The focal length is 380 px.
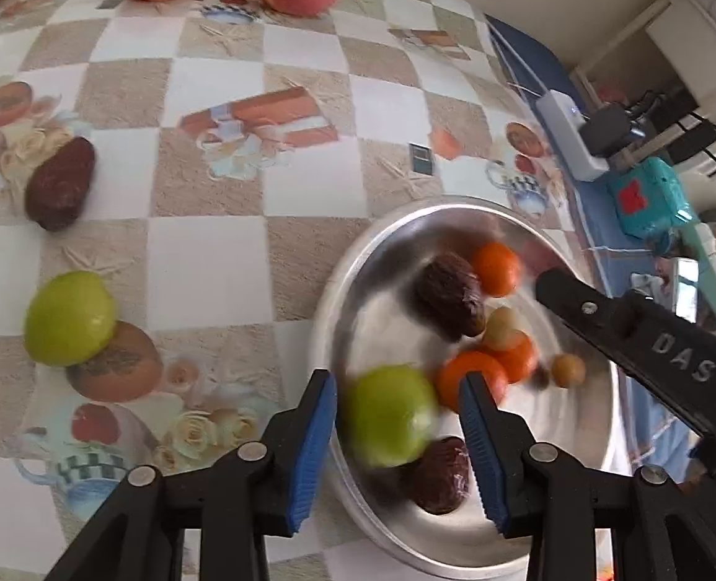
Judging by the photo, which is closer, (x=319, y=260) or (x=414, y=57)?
(x=319, y=260)

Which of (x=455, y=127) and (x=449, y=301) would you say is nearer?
(x=449, y=301)

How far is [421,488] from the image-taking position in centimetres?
16.8

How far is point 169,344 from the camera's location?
0.543 feet

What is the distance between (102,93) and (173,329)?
160 millimetres

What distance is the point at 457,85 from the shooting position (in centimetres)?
30.0

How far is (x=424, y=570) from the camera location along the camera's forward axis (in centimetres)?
14.2

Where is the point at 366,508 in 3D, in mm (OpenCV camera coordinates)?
(2, 93, 144)

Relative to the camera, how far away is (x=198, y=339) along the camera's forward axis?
0.172 m

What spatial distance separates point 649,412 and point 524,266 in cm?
22.4

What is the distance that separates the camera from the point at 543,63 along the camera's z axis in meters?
0.436

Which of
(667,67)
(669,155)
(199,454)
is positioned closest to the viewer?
(199,454)

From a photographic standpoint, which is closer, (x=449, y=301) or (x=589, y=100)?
(x=449, y=301)

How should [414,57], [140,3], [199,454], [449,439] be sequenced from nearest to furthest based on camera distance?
1. [199,454]
2. [449,439]
3. [140,3]
4. [414,57]

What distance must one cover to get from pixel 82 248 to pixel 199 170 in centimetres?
7.9

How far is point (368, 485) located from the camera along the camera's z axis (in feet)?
0.551

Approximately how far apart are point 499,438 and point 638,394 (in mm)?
317

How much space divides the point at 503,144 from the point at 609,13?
41.5 cm

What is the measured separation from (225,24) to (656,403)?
532 mm

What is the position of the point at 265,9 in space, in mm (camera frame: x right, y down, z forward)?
(-86, -239, 255)

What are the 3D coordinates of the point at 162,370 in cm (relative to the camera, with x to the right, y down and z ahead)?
(-9.3, 3.8, 16.0)

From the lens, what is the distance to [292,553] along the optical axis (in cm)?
15.2

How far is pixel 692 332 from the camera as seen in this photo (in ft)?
0.218
